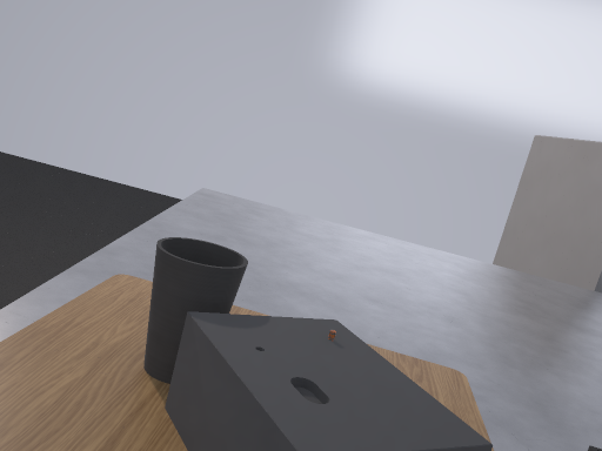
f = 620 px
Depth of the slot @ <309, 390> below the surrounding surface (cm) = 0.6
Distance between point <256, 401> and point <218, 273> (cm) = 13.7
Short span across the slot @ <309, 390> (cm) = 1.6
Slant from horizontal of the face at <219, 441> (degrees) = 90
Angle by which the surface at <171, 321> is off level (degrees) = 84
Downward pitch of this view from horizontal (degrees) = 11
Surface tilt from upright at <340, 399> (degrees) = 90
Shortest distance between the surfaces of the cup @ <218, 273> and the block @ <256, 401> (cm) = 2.2
